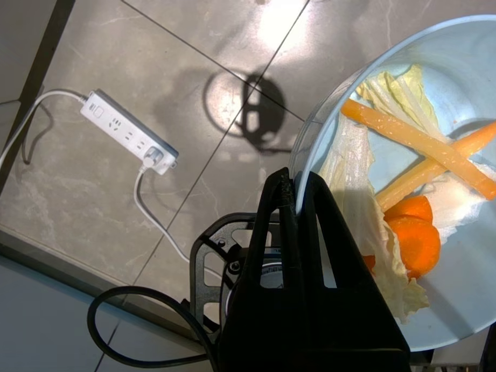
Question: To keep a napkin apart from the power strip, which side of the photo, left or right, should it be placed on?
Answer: right

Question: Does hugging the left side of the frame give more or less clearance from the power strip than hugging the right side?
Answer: less

